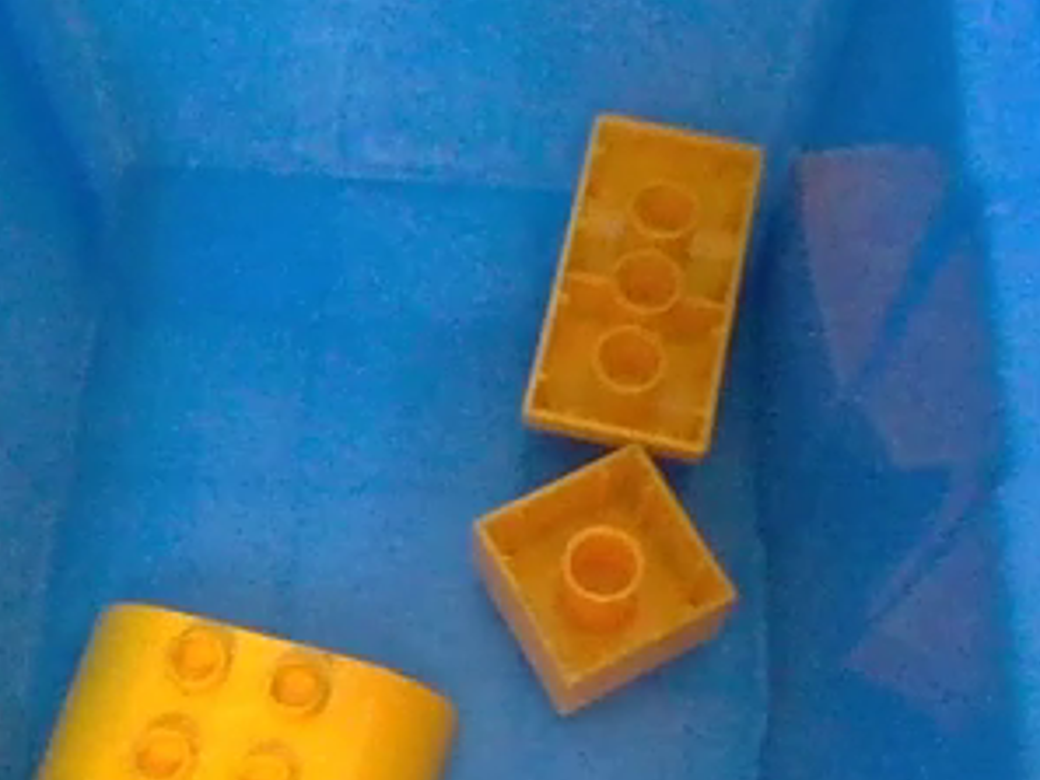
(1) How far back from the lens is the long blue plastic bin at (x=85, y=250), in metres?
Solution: 0.241m.
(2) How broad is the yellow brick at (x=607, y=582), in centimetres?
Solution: 3.4cm.
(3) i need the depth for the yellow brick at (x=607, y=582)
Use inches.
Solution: 9.1in.
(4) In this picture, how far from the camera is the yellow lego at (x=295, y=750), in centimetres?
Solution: 21.1cm.
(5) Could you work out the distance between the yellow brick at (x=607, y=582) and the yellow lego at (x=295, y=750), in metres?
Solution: 0.058m.
